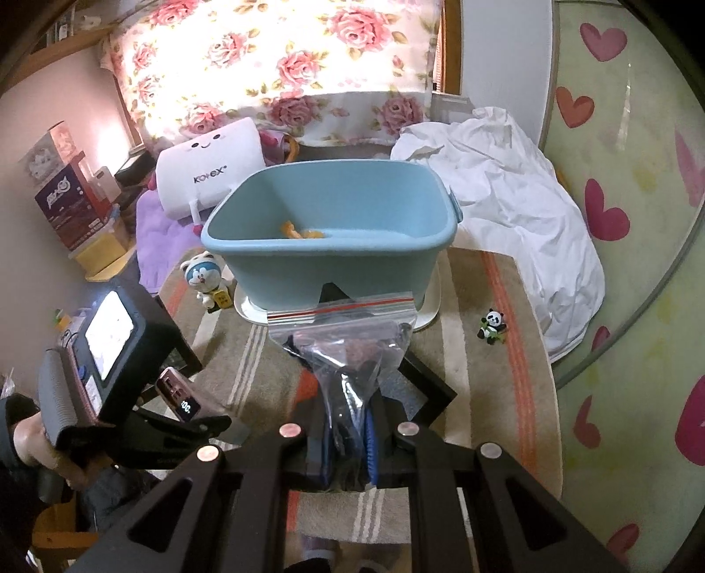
1. Find the distance between the spot at pixel [488, 161] and the camera. Measure in metres. Round it. Tell me briefly.
That's 0.62 m.
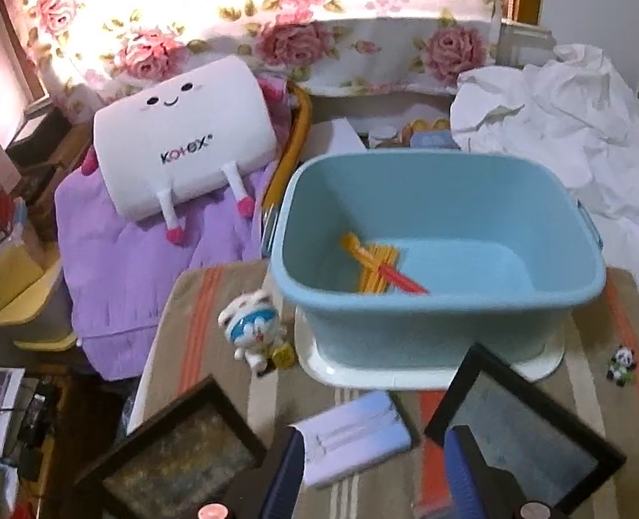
2. Find the distance between the spot at pixel [53, 492] and the camera. Measure in metres. Round it. Tell me briefly.
That's 0.63 m.
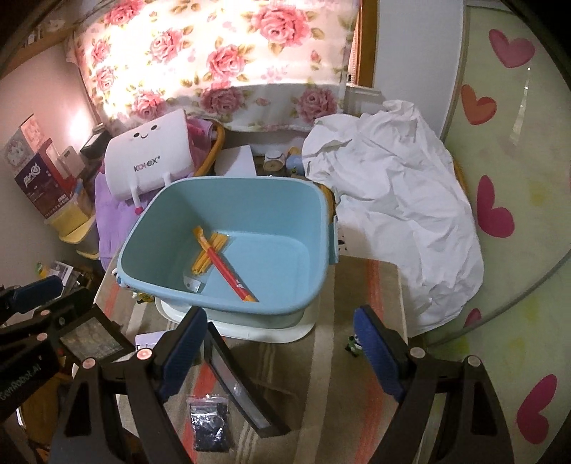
3. Find the distance between the spot at pixel [247, 398] and the camera. Measure in metres. Round it. Tell me briefly.
That's 0.24 m.
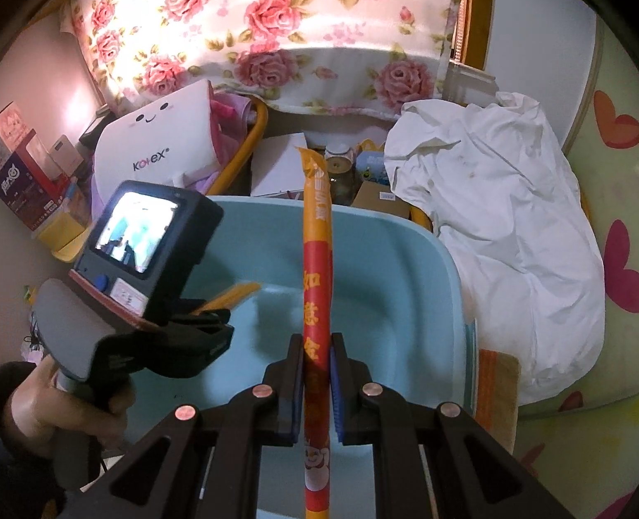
4. Find the distance between the spot at pixel [482, 420] and the camera. Measure in metres. Round it. Tell me briefly.
That's 0.23 m.
